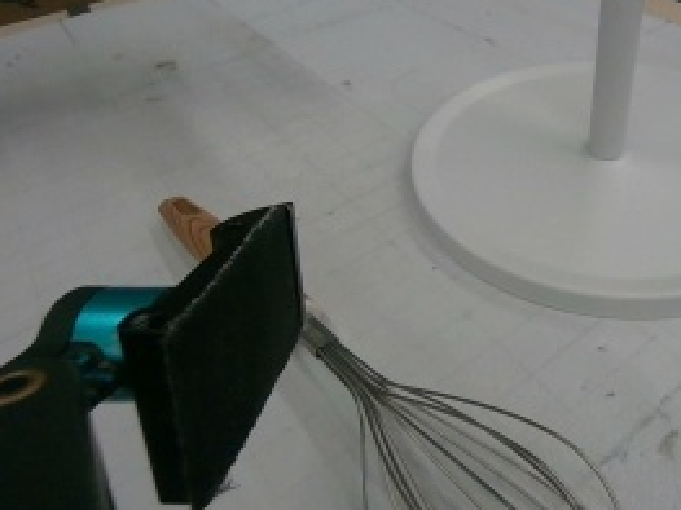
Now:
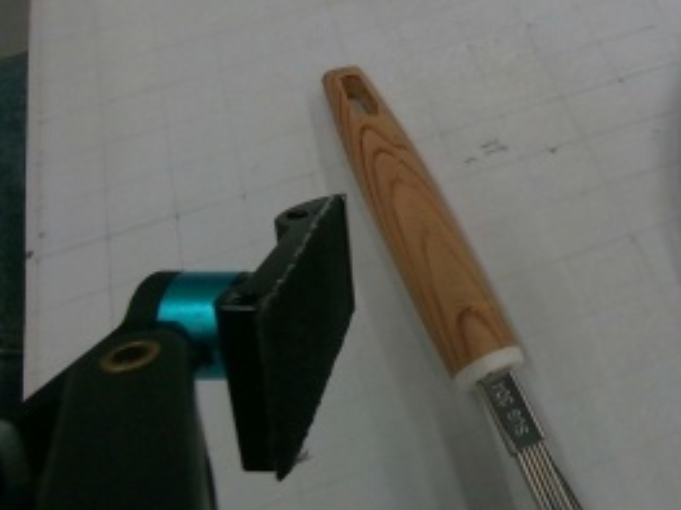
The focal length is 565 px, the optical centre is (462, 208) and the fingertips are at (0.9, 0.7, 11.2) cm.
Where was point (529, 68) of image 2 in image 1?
[308, 175]
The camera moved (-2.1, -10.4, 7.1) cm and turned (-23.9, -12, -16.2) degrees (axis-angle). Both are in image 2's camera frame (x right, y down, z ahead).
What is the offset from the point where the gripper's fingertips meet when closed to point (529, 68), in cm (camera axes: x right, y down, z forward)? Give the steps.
In image 1: (308, 175)
Lens distortion: small
With the camera's turn undone = (308, 175) rotated by (23.9, 12, 16.2) degrees = (471, -106)
Parallax in y = -106 - 68 = -174 px
Pixels from centre = -106 - 208 = -314 px
Depth = (focal length · move down - pixels from centre · move ahead) / parallax = (565 · (-10.4) - (-314) · 7.1) / (-174) = (-5876 - (-2229.4)) / (-174) = -3646.6 / (-174) = 21.0 cm
Right of the camera = (x - centre x) · depth / focal length = (529 - 462) · 21.0 / 565 = 2.5 cm
Down from the camera = (y - centre y) · depth / focal length = (68 - 208) · 21.0 / 565 = -5.2 cm
From the fingertips = (right, down, depth) - fingertips = (2.5, -5.2, 21.0) - (0.9, 0.7, 11.2) = (1.6, -5.9, 9.8) cm
Between the fingers? no
